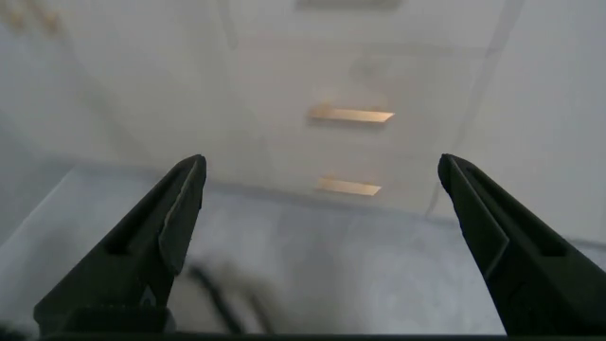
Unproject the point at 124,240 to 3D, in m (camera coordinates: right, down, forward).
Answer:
(-0.049, 0.020, 0.087)

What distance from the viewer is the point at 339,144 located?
662 mm

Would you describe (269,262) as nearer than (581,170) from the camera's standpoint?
No

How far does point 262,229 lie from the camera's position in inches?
33.38

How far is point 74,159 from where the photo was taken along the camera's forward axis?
3.624ft

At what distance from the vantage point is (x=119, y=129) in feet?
2.852

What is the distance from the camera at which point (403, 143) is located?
0.609m

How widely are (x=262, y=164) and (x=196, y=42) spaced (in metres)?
0.352

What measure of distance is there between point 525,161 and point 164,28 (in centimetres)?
68.8

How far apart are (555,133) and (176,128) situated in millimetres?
782

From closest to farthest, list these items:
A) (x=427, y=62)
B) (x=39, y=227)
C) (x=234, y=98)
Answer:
(x=427, y=62) → (x=234, y=98) → (x=39, y=227)

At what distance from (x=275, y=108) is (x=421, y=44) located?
296mm

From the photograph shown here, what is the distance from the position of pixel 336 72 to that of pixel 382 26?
0.104 m

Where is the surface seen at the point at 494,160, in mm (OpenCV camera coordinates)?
(364, -17, 586)

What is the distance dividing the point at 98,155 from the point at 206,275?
2.095 feet

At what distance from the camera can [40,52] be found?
0.684 m

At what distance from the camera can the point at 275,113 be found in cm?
63.6

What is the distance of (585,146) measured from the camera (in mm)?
511

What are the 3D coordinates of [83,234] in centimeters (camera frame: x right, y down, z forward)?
(-64.4, 19.1, 92.0)

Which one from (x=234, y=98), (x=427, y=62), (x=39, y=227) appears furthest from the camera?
(x=39, y=227)

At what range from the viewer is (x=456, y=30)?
1.356 feet

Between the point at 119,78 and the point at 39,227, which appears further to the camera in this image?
the point at 39,227
